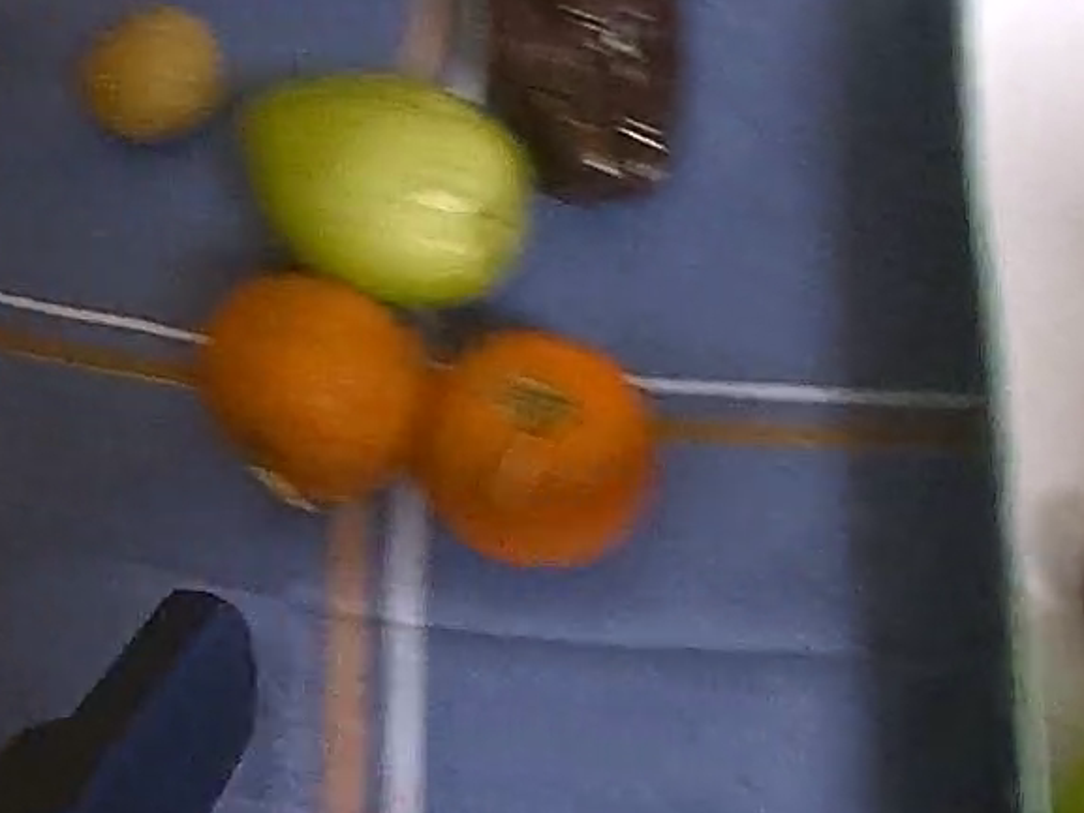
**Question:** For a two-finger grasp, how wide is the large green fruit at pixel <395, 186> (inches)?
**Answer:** 1.3 inches

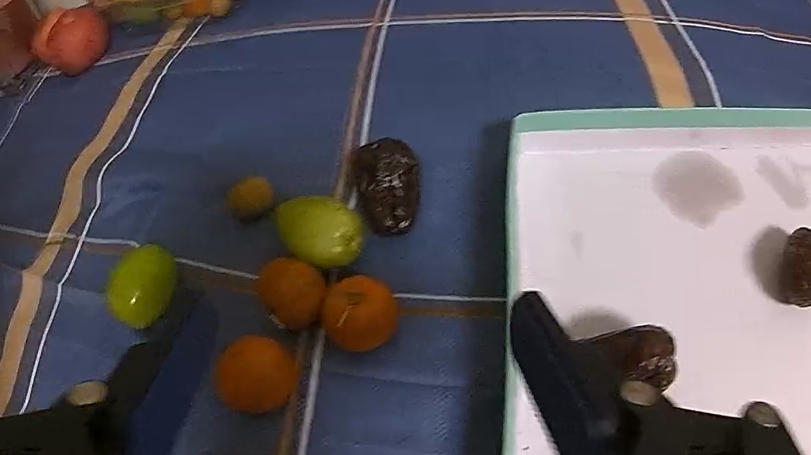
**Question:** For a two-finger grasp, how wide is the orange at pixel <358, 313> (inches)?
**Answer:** 1.3 inches

